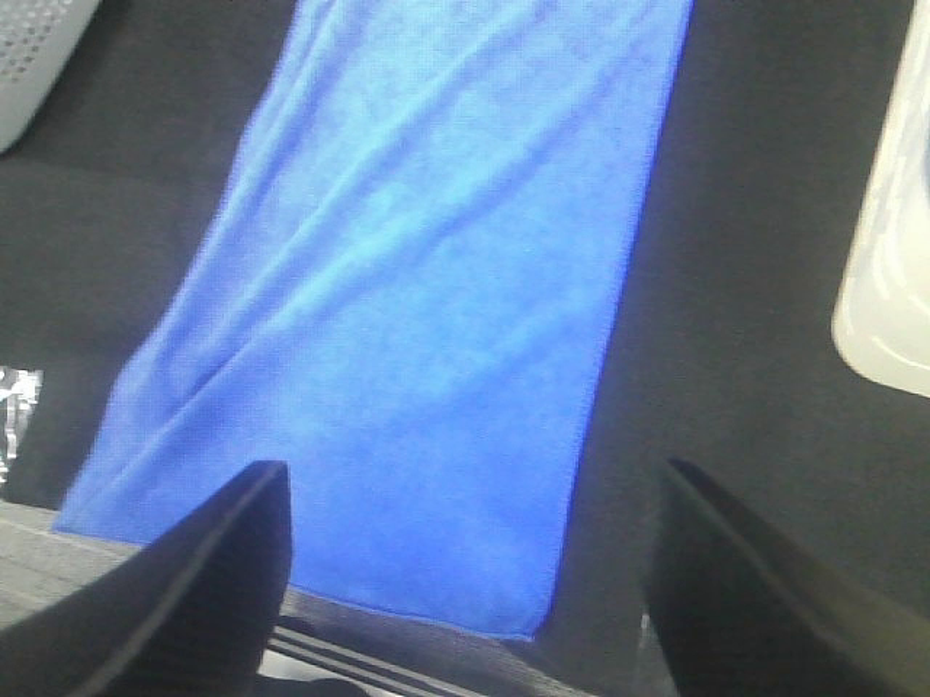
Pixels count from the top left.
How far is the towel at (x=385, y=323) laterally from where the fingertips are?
Left by 4.6 centimetres
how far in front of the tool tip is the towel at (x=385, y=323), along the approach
35.0 centimetres
